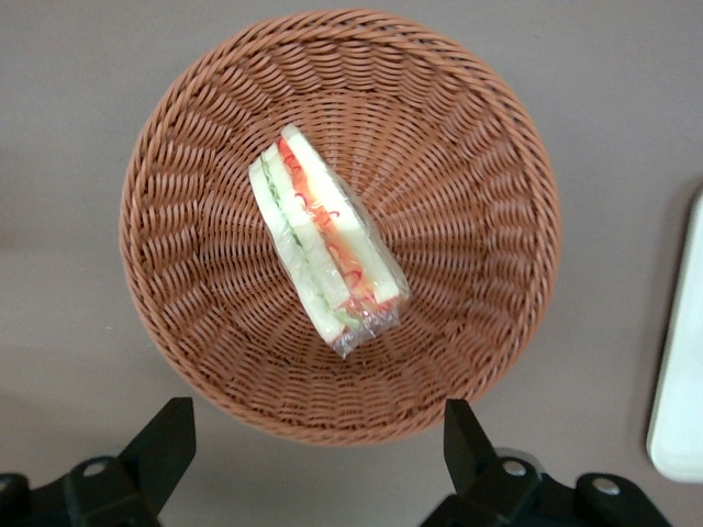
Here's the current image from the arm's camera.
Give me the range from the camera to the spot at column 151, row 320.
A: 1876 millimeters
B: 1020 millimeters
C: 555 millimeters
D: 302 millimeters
D: 302 millimeters
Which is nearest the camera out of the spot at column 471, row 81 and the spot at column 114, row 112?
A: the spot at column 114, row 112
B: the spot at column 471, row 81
B: the spot at column 471, row 81
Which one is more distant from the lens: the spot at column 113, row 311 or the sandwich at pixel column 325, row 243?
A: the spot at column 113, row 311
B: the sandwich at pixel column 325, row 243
A: the spot at column 113, row 311
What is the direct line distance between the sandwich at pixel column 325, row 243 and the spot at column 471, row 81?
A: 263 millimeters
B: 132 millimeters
B: 132 millimeters
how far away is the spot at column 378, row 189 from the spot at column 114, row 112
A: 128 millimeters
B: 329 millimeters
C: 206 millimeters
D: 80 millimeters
C: 206 millimeters
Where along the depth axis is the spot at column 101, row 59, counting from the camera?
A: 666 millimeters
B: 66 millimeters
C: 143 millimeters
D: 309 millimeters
D: 309 millimeters
